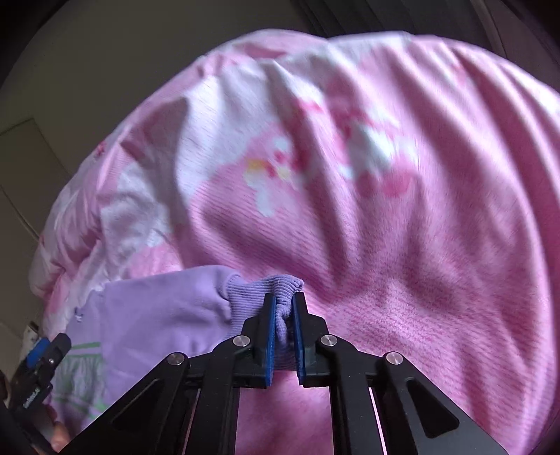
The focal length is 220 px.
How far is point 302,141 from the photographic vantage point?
0.450ft

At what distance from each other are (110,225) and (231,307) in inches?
9.73

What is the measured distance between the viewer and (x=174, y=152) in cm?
18.5

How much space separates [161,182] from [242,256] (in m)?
0.15

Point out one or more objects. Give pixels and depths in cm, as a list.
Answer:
- sweatshirt (147, 315): 15.7 cm
- pink blanket (385, 210): 10.8 cm
- ribbed cuff (277, 287): 12.1 cm

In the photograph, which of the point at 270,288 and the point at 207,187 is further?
the point at 207,187

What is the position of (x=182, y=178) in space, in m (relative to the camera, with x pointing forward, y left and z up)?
(0.175, 0.092, 0.056)

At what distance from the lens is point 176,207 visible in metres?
0.20

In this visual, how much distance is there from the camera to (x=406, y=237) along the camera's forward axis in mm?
105

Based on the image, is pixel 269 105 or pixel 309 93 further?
pixel 269 105

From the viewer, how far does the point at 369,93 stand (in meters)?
0.12

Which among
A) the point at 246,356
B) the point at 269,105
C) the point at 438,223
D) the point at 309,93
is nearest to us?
the point at 246,356

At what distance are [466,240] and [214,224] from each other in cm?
17.6

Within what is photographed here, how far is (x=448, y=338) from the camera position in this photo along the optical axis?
8.1cm

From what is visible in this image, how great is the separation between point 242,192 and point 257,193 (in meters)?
0.01

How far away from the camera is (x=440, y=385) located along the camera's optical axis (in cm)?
6.9

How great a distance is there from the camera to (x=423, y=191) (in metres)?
0.10

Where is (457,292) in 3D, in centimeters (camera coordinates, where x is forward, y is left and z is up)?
(8.6, -9.5, -2.8)
